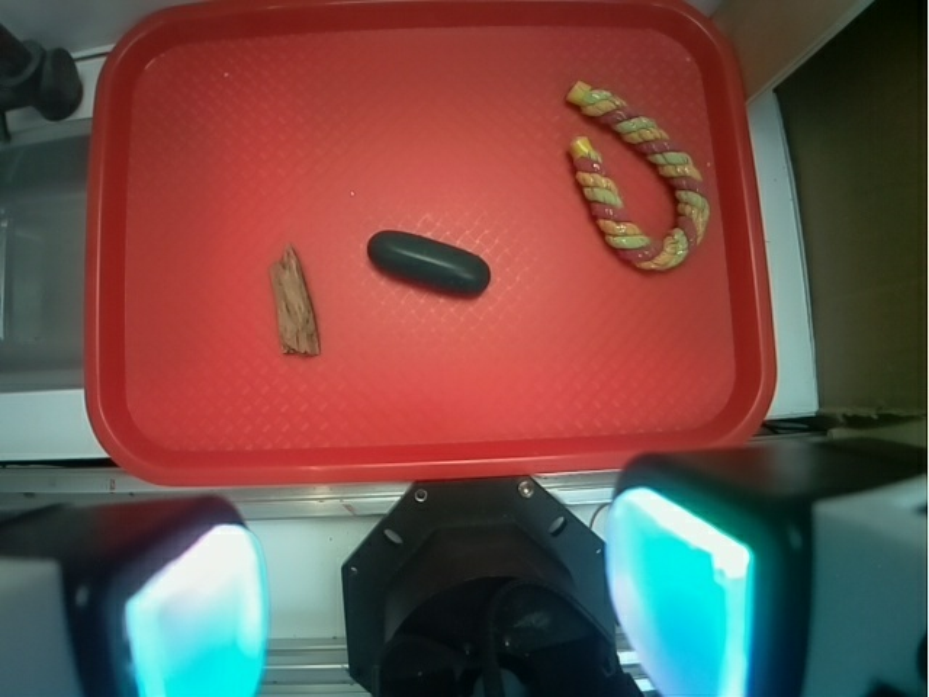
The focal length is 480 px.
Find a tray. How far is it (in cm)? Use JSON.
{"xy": [437, 437], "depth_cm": 27.7}
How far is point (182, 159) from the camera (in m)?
0.282
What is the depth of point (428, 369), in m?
0.279
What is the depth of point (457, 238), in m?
0.285
